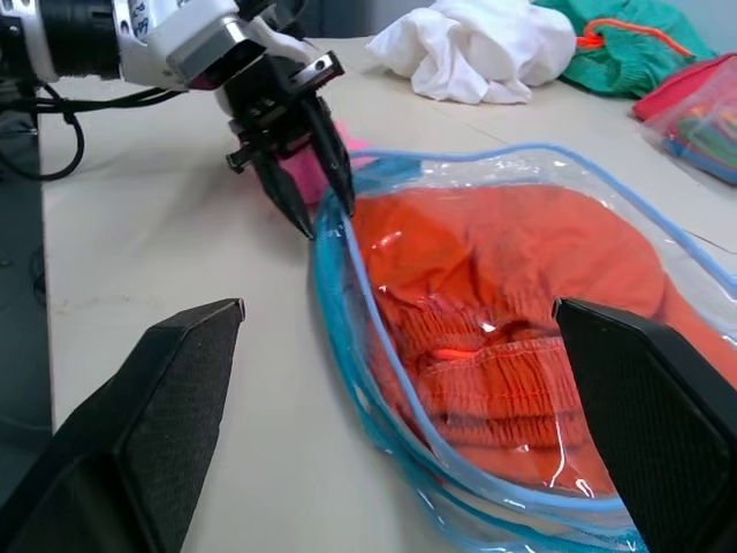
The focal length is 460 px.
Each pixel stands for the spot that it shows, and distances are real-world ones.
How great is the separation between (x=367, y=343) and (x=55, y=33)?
0.242 m

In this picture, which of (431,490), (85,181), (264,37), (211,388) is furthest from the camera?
(85,181)

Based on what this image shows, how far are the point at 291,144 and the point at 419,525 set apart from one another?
220mm

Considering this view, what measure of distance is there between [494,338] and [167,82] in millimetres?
240

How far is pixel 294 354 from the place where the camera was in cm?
22.8

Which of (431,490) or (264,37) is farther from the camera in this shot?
(264,37)

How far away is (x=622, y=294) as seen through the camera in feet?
0.761

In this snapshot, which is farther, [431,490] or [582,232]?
[582,232]

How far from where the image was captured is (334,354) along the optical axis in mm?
223

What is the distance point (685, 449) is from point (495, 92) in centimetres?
57.4

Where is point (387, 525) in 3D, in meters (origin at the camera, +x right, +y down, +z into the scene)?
(0.009, 0.090, 0.163)

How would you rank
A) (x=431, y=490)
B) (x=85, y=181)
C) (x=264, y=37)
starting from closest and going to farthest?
1. (x=431, y=490)
2. (x=264, y=37)
3. (x=85, y=181)

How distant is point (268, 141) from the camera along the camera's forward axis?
27.7 cm

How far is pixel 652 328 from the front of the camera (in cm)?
7.3

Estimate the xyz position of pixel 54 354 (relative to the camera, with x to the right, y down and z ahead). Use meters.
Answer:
(-0.154, 0.039, 0.226)

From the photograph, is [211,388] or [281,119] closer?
[211,388]

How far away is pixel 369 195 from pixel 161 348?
0.807ft

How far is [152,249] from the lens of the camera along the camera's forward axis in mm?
296

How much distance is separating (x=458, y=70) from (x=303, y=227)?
1.273 ft

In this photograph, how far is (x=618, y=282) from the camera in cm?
23.8

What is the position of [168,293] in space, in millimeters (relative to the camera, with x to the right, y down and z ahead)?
(-112, 10, 264)

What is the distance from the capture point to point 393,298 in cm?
22.9

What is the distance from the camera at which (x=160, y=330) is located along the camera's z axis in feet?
0.241
